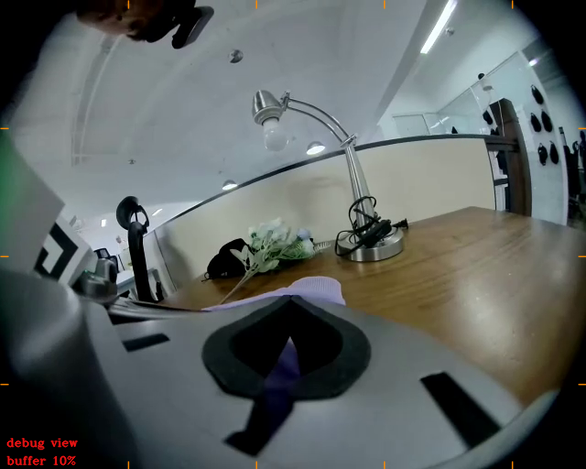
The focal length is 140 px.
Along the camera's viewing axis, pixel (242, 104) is 241.4 centimetres out.
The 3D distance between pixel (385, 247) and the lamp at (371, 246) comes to 2.6 centimetres.
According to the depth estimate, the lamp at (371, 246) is 23.7 centimetres from the camera.
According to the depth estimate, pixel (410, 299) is 12.3 centimetres from the camera.
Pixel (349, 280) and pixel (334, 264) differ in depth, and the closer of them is pixel (349, 280).
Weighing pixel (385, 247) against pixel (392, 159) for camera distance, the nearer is pixel (385, 247).
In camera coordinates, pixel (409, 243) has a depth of 24.8 centimetres.
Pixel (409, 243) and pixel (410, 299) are 17.9 centimetres apart.
